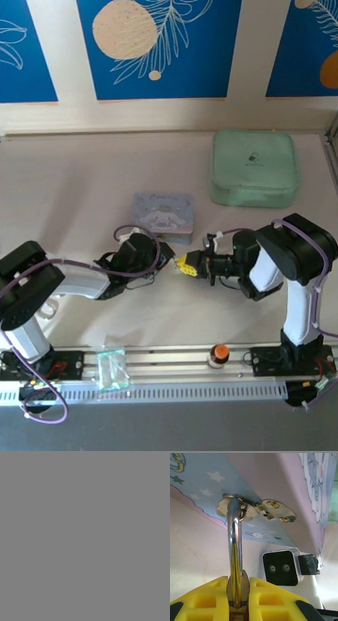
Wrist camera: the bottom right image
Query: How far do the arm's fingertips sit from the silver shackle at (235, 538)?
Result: about 3.9 cm
